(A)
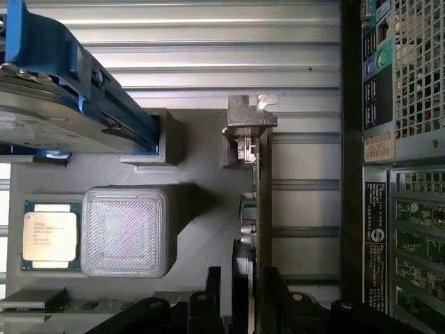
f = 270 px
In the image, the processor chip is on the left.
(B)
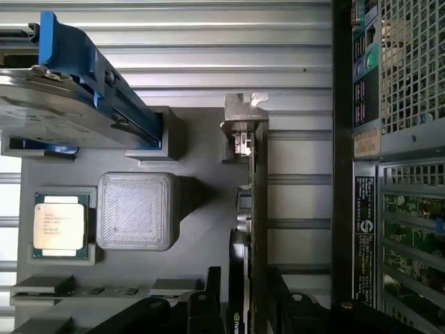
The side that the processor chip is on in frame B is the left.
